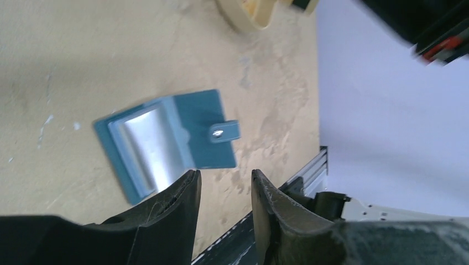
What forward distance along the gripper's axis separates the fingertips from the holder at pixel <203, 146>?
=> 10.7 centimetres more.
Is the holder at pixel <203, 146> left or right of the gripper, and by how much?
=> From here, 3.5 centimetres left.
